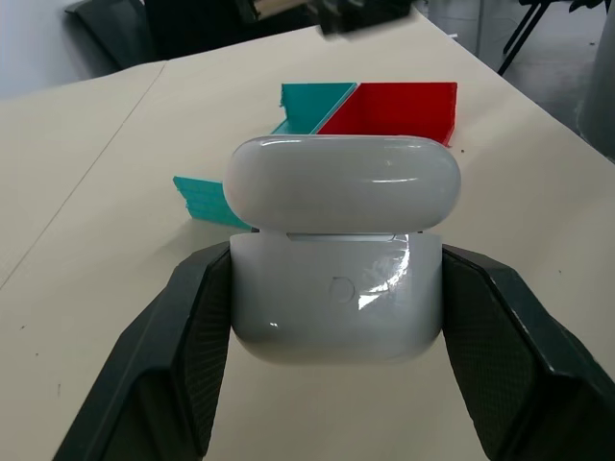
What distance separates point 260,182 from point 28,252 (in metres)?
0.325

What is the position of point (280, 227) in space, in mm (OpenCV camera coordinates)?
(-6, -1, 84)

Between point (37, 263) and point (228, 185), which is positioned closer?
point (228, 185)

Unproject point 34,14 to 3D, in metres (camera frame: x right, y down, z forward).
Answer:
(-0.627, -0.502, 0.865)

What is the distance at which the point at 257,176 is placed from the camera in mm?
81

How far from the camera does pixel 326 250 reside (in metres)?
0.086

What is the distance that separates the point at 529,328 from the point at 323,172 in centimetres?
4.8

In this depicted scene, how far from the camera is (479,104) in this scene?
0.342 metres

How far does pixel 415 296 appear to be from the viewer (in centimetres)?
8.5

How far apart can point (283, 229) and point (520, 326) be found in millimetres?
49

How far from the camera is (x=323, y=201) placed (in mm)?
81

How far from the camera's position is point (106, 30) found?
100.1 centimetres

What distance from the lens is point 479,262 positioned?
3.18 inches

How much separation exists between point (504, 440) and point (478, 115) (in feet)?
1.031

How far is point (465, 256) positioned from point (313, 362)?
42 mm

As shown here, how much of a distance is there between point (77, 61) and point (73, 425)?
1.140 m

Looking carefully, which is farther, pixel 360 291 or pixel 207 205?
pixel 207 205

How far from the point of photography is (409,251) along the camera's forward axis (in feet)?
0.284

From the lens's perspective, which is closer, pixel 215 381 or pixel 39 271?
pixel 215 381

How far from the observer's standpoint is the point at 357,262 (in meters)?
0.085

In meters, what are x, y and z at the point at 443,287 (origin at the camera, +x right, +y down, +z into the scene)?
(0.033, 0.014, 0.092)
